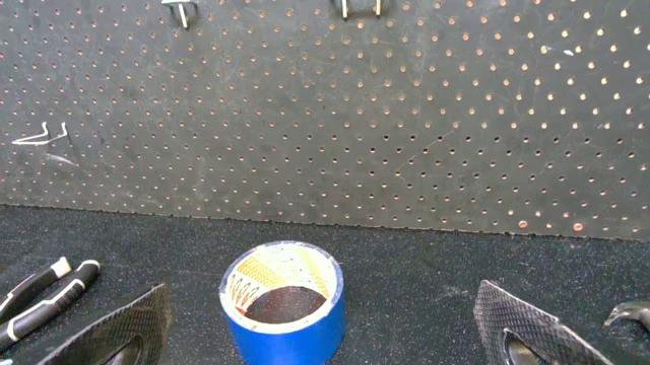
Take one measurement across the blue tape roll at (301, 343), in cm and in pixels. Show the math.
Actual size ≈ 8.5 cm
Edges: (221, 303), (343, 303)
Size in the image = 343 − 221 = 122 px
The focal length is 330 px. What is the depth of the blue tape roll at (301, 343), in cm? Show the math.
Depth = focal length × actual size / size in the image = 330 × 8.5 / 122 = 23.0 cm
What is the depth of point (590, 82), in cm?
27.8
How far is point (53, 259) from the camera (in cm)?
35.6
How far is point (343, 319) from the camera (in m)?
0.253
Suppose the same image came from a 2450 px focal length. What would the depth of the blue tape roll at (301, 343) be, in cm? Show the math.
Depth = focal length × actual size / size in the image = 2450 × 8.5 / 122 = 170.7 cm
